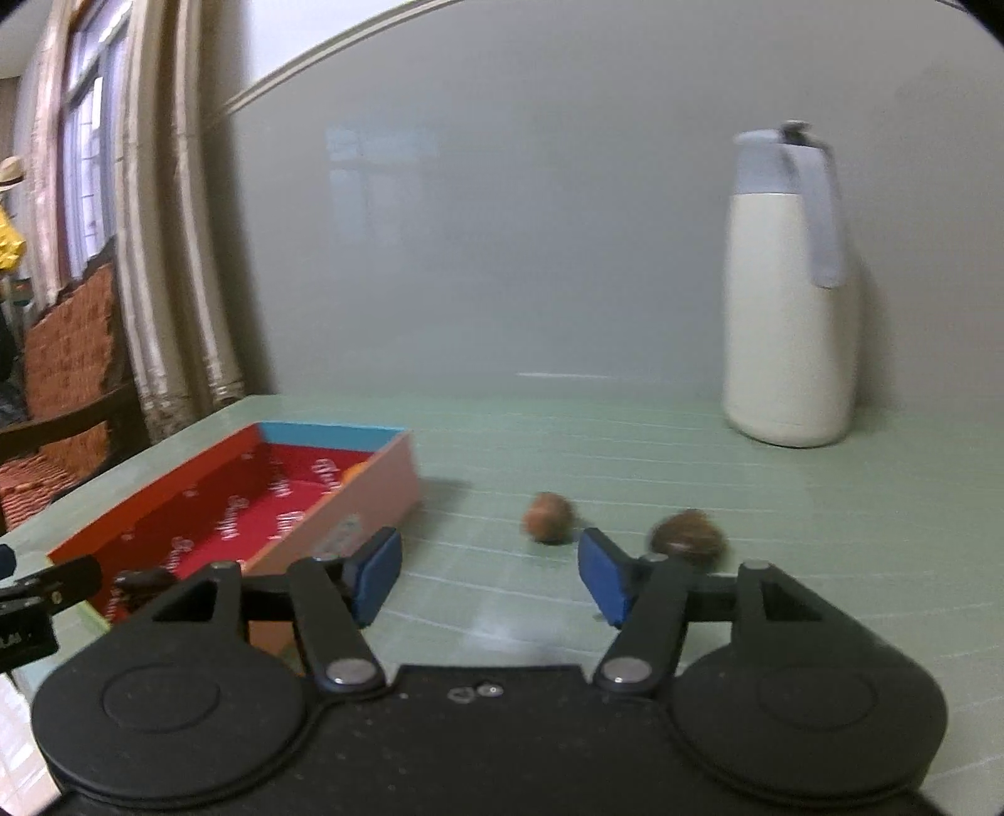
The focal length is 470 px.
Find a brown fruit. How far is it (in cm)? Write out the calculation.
Location: (549, 522)
Edge pixels: (543, 543), (555, 493)
Span in the image = √((555 - 543)² + (543 - 493)²) = 51 px
Real span ≈ 3.1 cm
Distance from the camera = focal length · real span / span in the image = 470 · 3.1 / 51 = 28.6 cm
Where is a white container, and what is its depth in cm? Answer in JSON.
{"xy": [792, 310], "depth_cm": 29.5}
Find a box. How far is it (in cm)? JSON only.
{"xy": [277, 494], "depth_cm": 37.2}
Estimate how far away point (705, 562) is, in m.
0.224
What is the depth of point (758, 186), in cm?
28.8
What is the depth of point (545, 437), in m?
0.430
